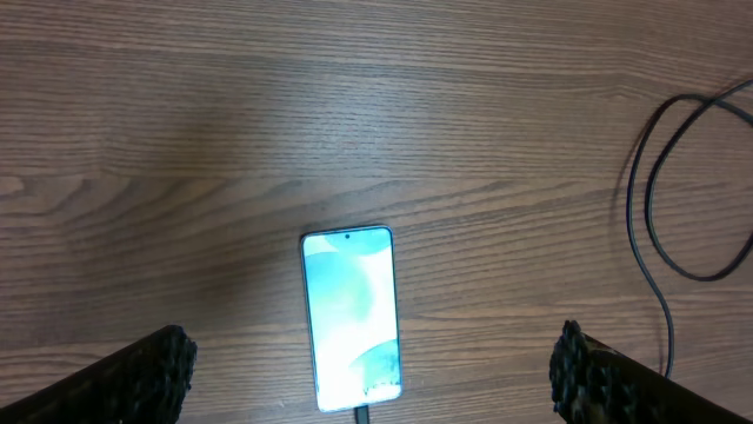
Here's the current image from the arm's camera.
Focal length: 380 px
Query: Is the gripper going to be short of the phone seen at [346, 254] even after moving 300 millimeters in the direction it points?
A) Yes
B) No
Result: B
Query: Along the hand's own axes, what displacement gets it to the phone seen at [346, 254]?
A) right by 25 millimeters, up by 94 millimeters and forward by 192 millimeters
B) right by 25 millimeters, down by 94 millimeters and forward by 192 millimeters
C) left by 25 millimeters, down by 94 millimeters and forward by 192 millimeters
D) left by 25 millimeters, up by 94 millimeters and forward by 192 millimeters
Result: C
